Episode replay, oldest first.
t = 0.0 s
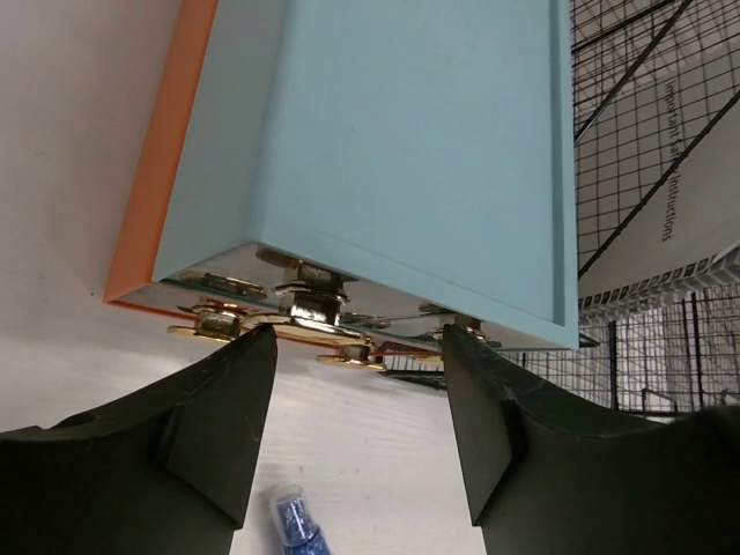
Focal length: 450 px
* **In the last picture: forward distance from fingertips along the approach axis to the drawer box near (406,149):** 4.1cm.
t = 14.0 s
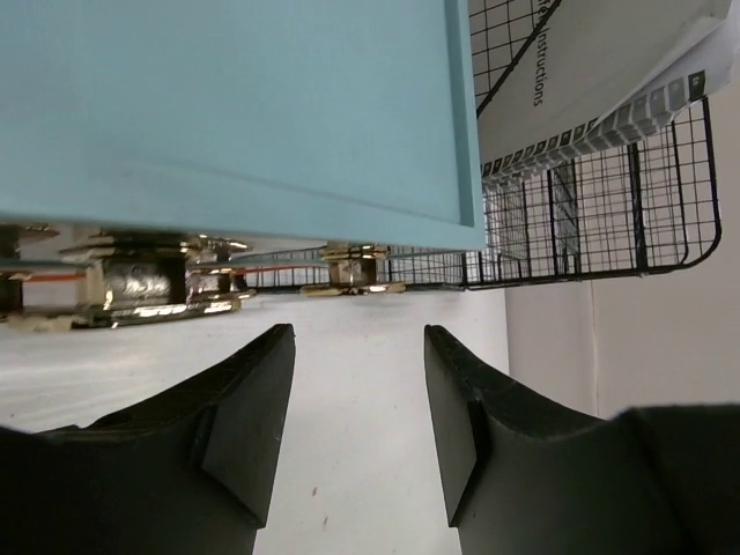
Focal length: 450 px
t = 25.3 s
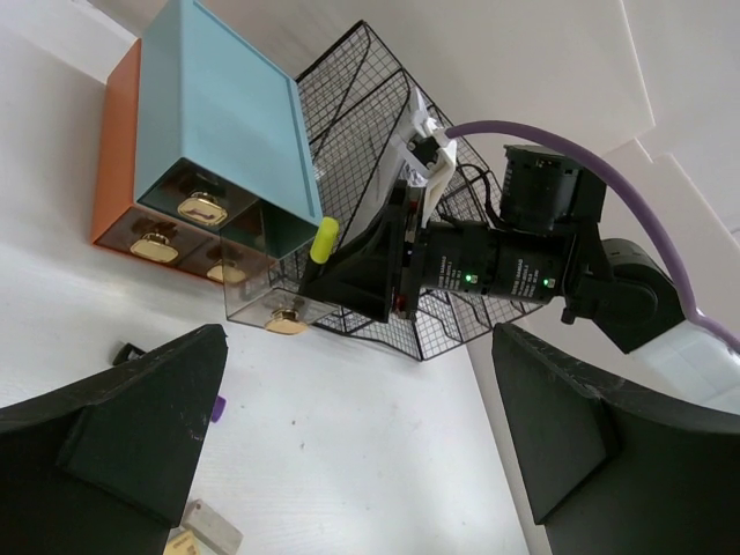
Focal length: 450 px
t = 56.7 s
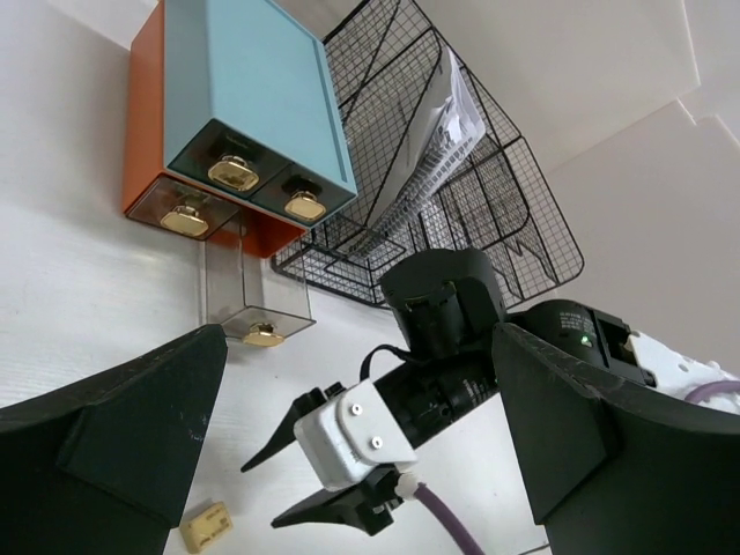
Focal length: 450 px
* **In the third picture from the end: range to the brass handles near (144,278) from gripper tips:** 7.9cm.
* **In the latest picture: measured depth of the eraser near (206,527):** 33.2cm.
